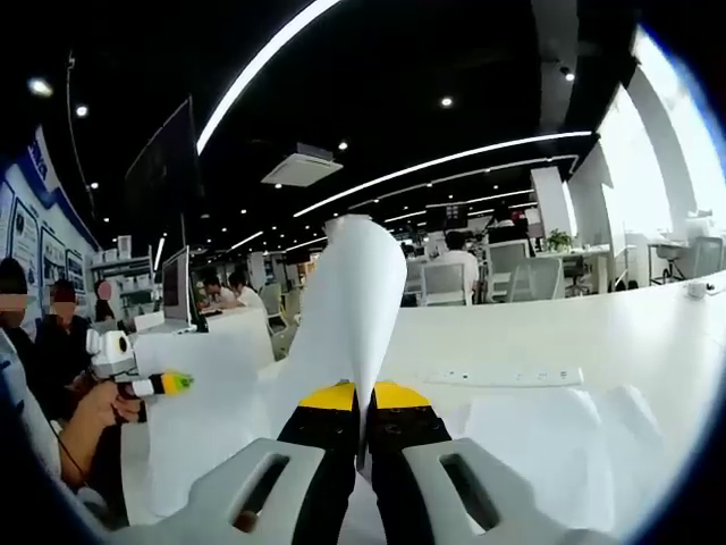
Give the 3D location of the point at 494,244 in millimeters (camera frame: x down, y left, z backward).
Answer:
(-298, -1251, -2038)

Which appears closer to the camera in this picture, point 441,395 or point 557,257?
point 441,395

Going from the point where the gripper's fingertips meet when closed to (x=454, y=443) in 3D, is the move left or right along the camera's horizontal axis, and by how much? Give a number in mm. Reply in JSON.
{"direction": "right", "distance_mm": 24}

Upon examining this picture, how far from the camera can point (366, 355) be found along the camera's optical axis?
0.365ft

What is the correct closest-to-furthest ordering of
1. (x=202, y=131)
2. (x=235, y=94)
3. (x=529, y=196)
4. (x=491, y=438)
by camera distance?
1. (x=491, y=438)
2. (x=235, y=94)
3. (x=202, y=131)
4. (x=529, y=196)

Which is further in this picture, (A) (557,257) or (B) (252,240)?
(B) (252,240)

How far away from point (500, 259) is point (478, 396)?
2.077m

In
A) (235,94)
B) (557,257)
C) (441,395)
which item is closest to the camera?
(441,395)

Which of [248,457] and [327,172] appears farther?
[327,172]

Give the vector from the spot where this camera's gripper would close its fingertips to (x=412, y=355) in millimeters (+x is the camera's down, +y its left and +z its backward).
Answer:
(148, -112, -447)

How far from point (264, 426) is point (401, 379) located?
28.6 cm

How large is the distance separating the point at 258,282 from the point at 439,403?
19.367ft

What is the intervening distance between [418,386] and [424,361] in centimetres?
11.6

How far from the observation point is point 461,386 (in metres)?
0.382

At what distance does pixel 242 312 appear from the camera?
1.890 m

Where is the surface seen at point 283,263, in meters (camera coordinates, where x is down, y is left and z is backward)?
(-0.279, 1.901, -5.432)

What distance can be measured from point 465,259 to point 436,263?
0.301 meters

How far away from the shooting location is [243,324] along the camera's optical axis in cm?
185.1

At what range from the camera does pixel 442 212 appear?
2.820 m

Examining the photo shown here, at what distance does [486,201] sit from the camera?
5441 millimetres

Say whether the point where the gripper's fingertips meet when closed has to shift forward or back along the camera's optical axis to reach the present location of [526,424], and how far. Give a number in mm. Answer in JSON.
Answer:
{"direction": "forward", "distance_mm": 96}

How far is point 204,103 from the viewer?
5.263 ft

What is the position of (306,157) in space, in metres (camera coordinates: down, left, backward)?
(-1.577, 0.753, -2.844)

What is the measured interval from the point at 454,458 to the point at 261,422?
40.6 centimetres

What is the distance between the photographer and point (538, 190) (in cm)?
410.8

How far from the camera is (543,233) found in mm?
4233

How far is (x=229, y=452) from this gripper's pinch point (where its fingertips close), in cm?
33.2
